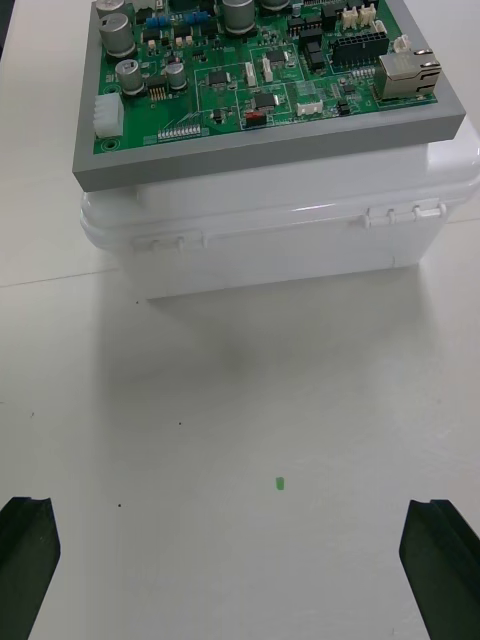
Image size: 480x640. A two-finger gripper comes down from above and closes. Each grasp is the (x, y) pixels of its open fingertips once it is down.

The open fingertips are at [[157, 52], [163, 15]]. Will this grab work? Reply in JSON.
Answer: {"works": false, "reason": "misses"}

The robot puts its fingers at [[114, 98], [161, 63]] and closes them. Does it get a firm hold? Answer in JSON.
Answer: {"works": true}

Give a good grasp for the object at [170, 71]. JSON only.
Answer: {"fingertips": [[84, 86], [227, 74]]}

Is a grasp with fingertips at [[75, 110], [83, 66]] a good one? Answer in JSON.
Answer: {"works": false, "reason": "misses"}

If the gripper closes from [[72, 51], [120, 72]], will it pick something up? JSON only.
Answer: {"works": false, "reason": "slips"}

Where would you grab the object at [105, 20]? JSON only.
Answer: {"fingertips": [[88, 54], [153, 35]]}

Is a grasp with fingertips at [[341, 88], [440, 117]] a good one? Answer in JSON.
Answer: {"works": false, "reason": "slips"}

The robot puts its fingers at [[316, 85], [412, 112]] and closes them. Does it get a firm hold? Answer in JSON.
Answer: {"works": false, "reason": "slips"}

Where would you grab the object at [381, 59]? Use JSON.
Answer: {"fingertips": [[343, 71], [467, 94]]}

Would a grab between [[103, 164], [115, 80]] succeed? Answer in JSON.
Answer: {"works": false, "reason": "blocked"}

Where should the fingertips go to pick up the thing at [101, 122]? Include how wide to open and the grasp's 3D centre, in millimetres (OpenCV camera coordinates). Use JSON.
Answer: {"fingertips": [[79, 123], [143, 115]], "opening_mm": 35, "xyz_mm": [-64, -105, 203]}

